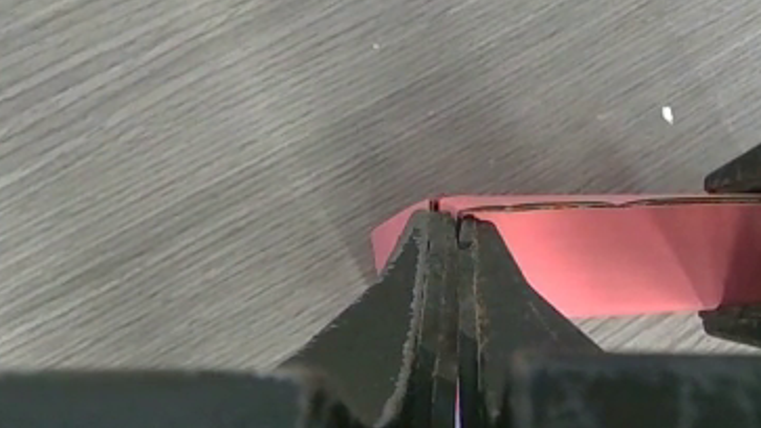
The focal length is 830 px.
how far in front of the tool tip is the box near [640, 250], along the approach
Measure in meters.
0.007 meters.
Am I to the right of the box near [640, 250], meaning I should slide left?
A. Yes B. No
B
